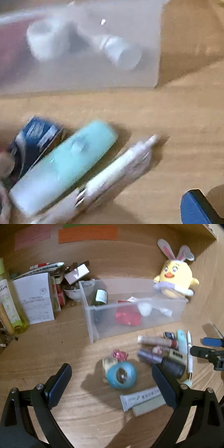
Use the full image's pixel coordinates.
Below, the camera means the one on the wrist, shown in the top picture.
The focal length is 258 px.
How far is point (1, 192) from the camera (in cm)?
14.7
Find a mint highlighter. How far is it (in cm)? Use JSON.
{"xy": [66, 170], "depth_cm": 14.5}
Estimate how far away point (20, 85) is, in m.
0.200
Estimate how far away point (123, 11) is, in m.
0.139
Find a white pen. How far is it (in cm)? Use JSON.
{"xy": [76, 204], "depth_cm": 13.4}
